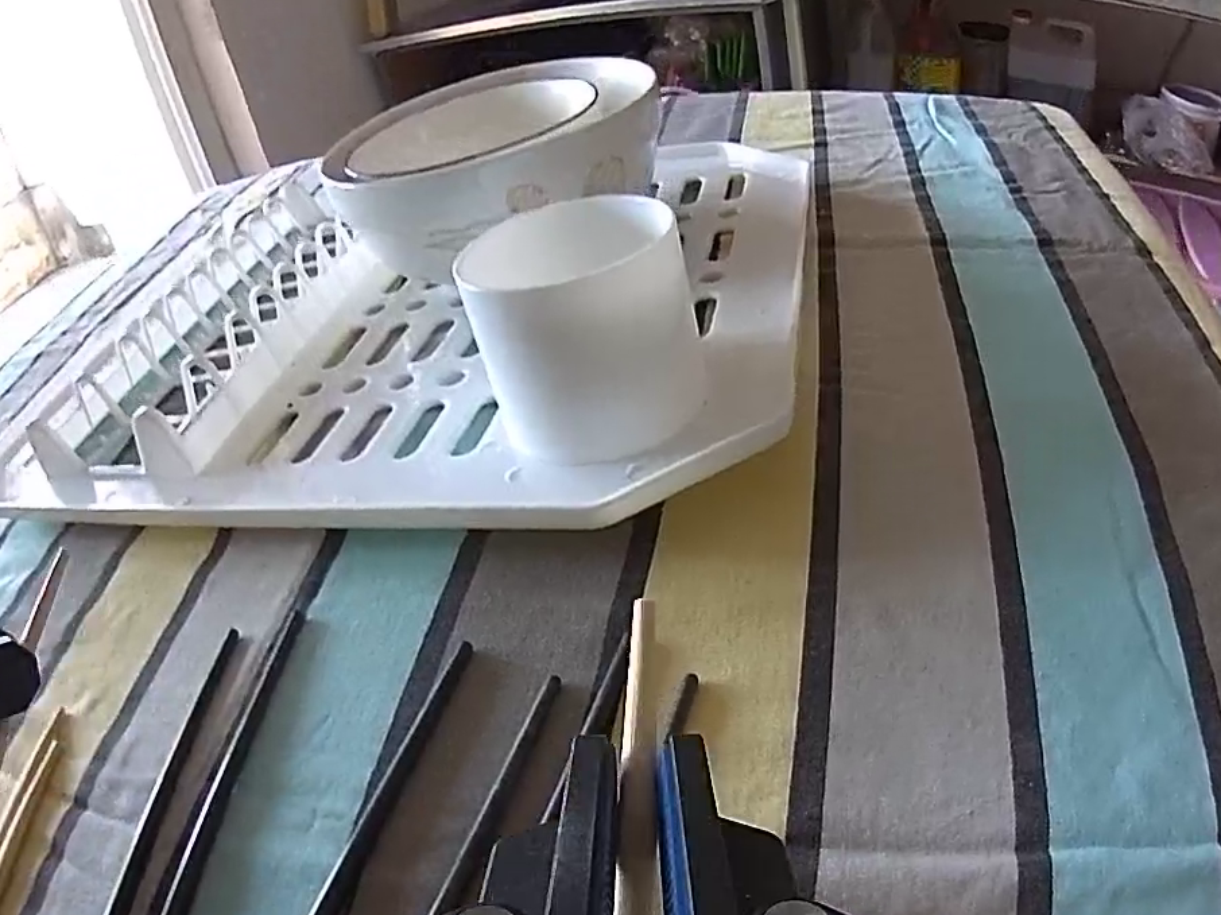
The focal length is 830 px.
The cup at (585, 340) sits 21.7 centimeters from the camera.
The cup at (585, 340) is roughly 6.2 centimeters across.
